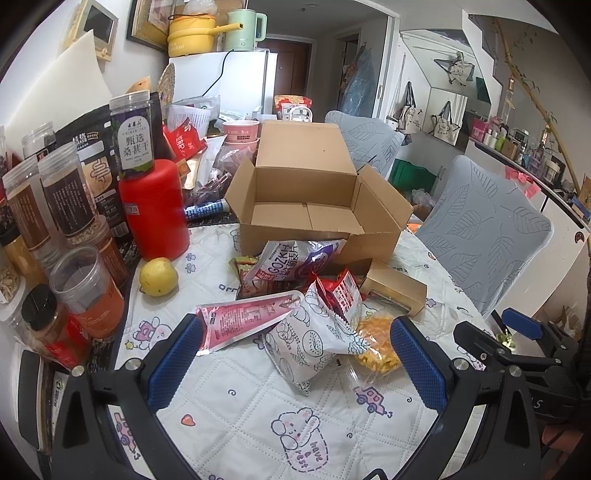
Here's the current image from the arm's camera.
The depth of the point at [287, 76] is 2.97m.
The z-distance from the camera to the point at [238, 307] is 0.26m.
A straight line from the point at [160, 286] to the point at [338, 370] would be 0.25m long.
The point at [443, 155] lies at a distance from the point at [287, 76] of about 2.80m.
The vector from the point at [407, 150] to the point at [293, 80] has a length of 2.43m.
